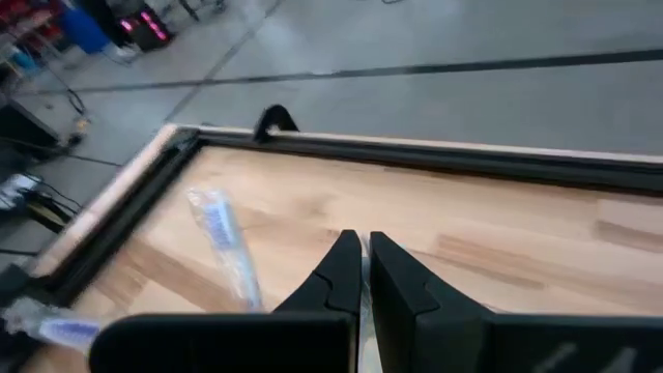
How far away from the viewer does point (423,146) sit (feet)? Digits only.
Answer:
1.2
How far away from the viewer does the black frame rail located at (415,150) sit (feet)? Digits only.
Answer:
1.2
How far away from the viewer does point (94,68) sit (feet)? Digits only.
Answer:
15.9
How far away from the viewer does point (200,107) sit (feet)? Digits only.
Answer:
9.1
